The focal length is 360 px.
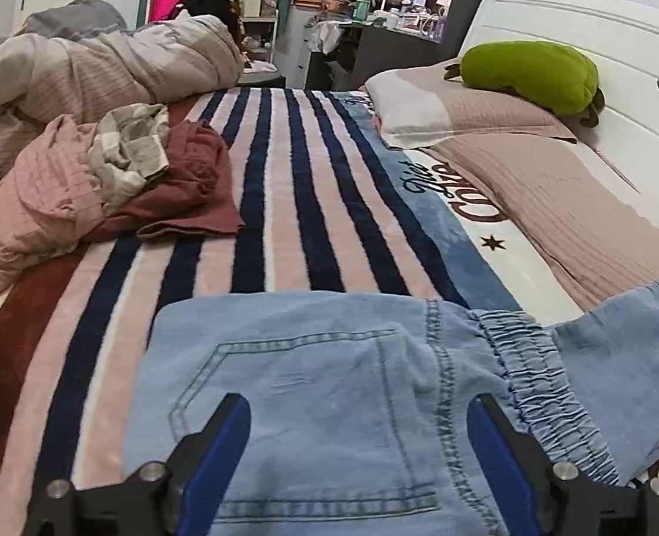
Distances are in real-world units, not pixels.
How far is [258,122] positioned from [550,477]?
839 mm

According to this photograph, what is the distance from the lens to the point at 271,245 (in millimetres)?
382

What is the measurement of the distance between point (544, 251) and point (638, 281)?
0.147 m

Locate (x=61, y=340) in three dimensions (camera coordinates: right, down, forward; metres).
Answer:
(-0.222, 0.053, 0.232)

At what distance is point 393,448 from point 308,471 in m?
0.046

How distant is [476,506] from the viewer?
14.1 centimetres

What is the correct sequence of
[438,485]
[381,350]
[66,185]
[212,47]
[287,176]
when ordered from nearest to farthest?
[438,485], [381,350], [66,185], [287,176], [212,47]

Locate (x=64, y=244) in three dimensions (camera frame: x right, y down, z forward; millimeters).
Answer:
(-286, -33, 312)

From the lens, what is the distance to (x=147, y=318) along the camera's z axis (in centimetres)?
27.0

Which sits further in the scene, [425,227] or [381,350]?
[425,227]

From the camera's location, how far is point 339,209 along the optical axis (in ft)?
1.539

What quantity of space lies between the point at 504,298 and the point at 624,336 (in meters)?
0.144

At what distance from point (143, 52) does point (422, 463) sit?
0.929 m

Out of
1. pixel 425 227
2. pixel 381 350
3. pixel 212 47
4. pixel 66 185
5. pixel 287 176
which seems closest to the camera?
pixel 381 350

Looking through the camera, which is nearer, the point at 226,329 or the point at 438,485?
the point at 438,485

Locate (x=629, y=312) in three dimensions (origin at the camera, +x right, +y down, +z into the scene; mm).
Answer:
(308, 38, 275)

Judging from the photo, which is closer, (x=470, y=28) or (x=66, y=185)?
(x=66, y=185)

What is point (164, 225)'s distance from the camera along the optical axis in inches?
14.17

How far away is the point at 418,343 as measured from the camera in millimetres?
207

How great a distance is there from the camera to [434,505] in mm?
141

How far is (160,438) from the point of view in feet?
0.509

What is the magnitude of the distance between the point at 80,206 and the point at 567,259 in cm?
58.7

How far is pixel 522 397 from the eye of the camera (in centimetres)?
18.7
